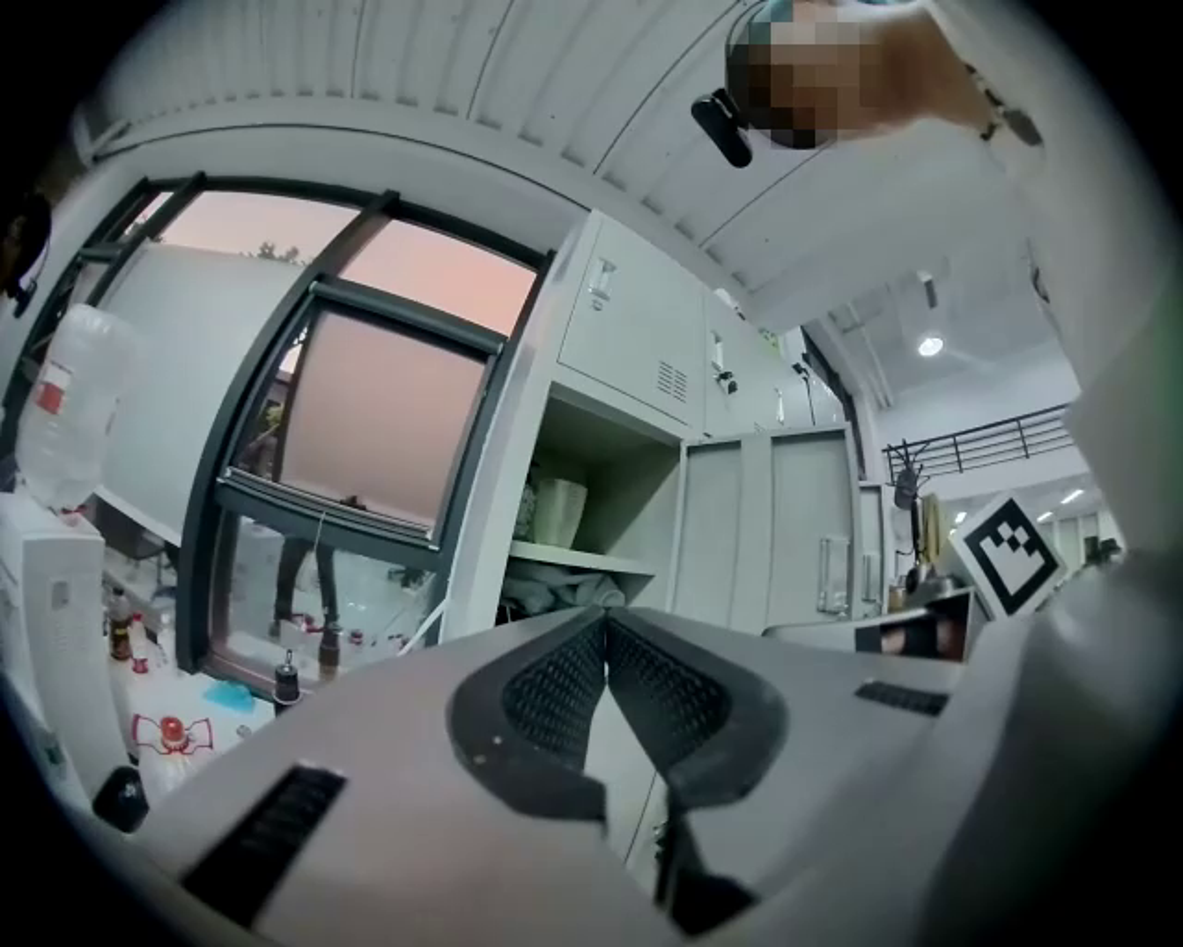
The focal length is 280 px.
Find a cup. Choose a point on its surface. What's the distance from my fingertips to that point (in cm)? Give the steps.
Where the fingertips would meet: at (614, 601), depth ≈ 11.0 cm
Cup: at (557, 511), depth ≈ 41.4 cm
Ahead = object depth - fingertip depth = 41.4 - 11.0 = 30.4 cm
Right of the fingertips ≈ -6.5 cm
Down from the fingertips ≈ 0.4 cm
Distance = √(ahead² + right² + down²) = √(30.4² + (-6.5)² + 0.4²) = 31.1 cm
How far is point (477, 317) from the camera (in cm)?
109.9
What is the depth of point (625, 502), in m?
0.597
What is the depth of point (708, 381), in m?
0.526
